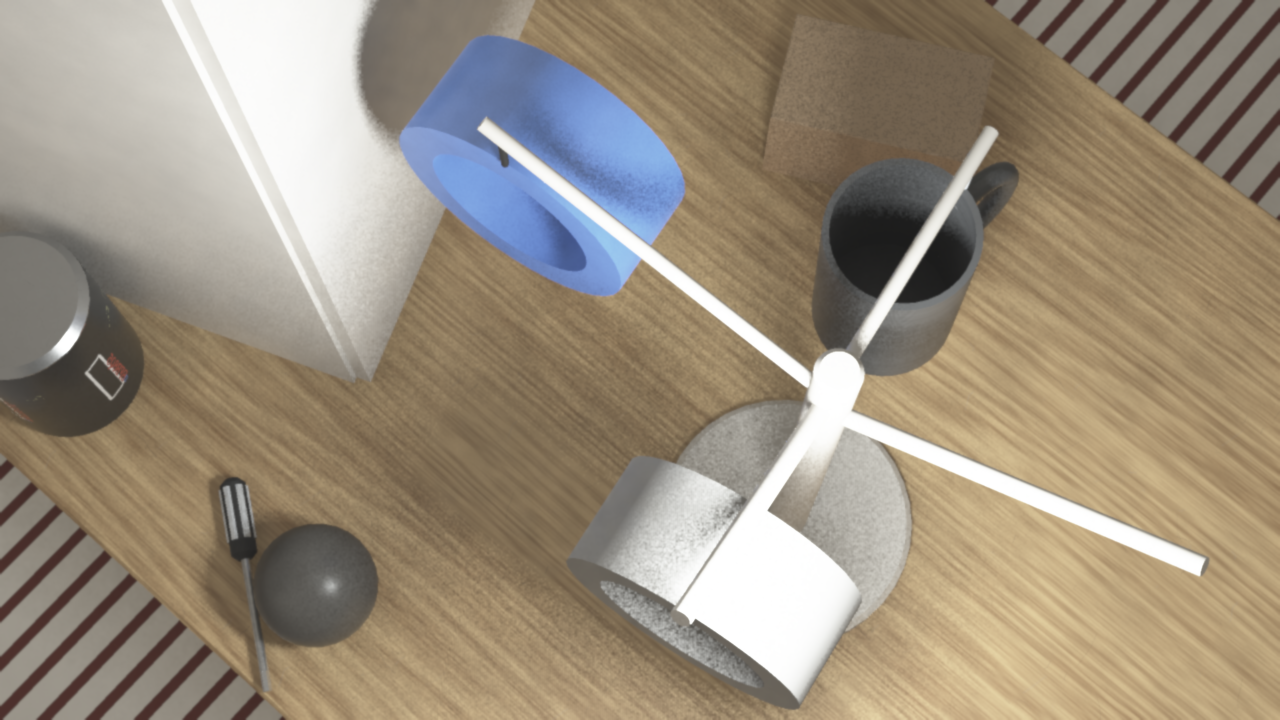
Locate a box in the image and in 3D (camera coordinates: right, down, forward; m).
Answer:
(871, 102), at (0.118, -0.132, 0.940)

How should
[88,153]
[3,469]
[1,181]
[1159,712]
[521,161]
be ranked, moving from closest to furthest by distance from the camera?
[521,161] → [88,153] → [1,181] → [1159,712] → [3,469]

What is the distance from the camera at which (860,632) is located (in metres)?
0.924

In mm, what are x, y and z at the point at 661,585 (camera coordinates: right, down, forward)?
(8, 83, 677)

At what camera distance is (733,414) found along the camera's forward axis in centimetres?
94.5

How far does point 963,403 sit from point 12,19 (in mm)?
523

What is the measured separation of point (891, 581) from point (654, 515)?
0.261 metres

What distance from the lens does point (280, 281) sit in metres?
0.829

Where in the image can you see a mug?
(878, 244)

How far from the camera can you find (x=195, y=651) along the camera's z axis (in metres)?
1.571

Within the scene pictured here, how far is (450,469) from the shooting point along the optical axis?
0.949m

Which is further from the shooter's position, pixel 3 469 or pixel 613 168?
pixel 3 469

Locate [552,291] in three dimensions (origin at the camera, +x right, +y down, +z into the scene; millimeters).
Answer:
(-47, -36, 979)

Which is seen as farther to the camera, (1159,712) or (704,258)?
(704,258)

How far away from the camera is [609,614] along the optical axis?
0.927 metres

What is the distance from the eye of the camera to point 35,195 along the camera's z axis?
0.843 metres

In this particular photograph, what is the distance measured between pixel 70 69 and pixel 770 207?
1.413ft

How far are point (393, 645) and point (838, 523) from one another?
232 mm

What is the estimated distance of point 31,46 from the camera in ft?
2.153
